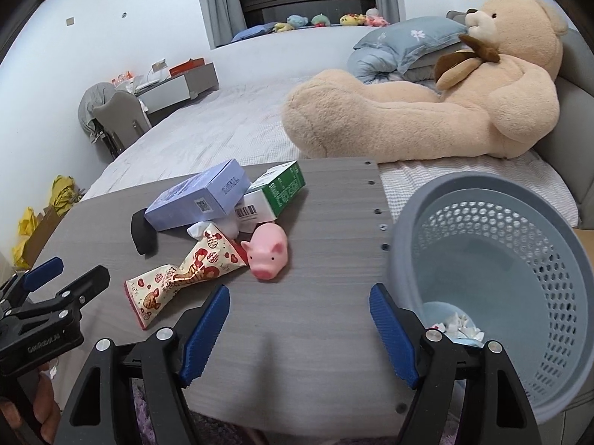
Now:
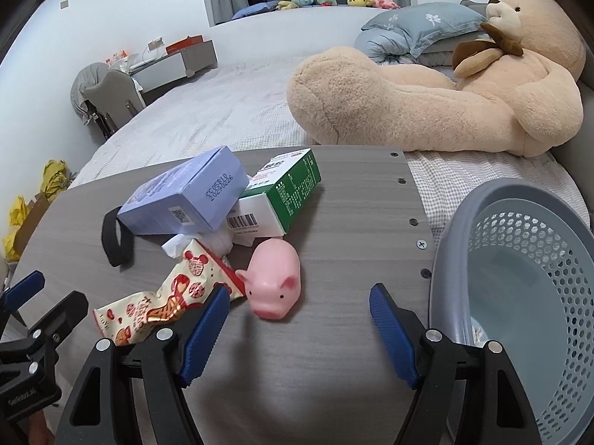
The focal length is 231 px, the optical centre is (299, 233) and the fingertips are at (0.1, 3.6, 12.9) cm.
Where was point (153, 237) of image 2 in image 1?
[174, 230]
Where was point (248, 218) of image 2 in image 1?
[250, 208]
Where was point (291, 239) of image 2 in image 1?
[281, 225]
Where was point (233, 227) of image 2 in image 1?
[239, 216]
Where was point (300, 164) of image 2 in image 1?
[287, 172]
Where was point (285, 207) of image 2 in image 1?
[276, 200]
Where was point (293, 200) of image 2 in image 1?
[282, 196]
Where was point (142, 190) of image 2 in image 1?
[168, 193]
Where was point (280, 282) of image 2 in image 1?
[272, 247]
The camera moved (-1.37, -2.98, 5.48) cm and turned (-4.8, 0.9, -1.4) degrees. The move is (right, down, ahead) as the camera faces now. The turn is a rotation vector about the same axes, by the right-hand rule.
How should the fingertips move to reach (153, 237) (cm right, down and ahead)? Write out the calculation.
Same point in image 1: (174, 230)
Lens distortion: large, but it mostly cancels out here
Without the rotation = (174, 230) rotated by (4.8, -0.9, 1.4) degrees = (169, 207)
Shift in y = 207 - 237 = -30 px
Pixels from centre = 207 - 233 = -26 px
Depth = (focal length * move down - pixels from centre * move ahead) / shift = (231 * (-2.98) - (-26) * 5.48) / (-30) = (-688.38 - (-142.48)) / (-30) = -545.9 / (-30) = 18.2 cm
Right of the camera ≈ -13.5 cm
Down from the camera ≈ 0.3 cm
From the fingertips = (right, down, depth) - fingertips = (-13.5, 0.3, 18.2) - (0.1, 3.6, 12.9) = (-13.6, -3.3, 5.3) cm
Between the fingers? no
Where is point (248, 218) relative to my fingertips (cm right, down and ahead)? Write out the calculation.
Same point in image 1: (250, 208)
Lens distortion: small
Without the rotation = (250, 208) rotated by (4.8, -0.9, 1.4) degrees = (246, 187)
Shift in y = 187 - 218 = -31 px
Pixels from centre = 187 - 233 = -46 px
Depth = (focal length * move down - pixels from centre * move ahead) / shift = (231 * (-2.98) - (-46) * 5.48) / (-31) = (-688.38 - (-252.08)) / (-31) = -436.3 / (-31) = 14.1 cm
Right of the camera = (x - centre x) * depth / focal length = (248 - 299) * 14.1 / 231 = -3.1 cm
Down from the camera = (y - centre y) * depth / focal length = (218 - 233) * 14.1 / 231 = -0.9 cm
From the fingertips = (right, down, depth) - fingertips = (-3.1, -0.9, 14.1) - (0.1, 3.6, 12.9) = (-3.2, -4.5, 1.2) cm
Between the fingers? no
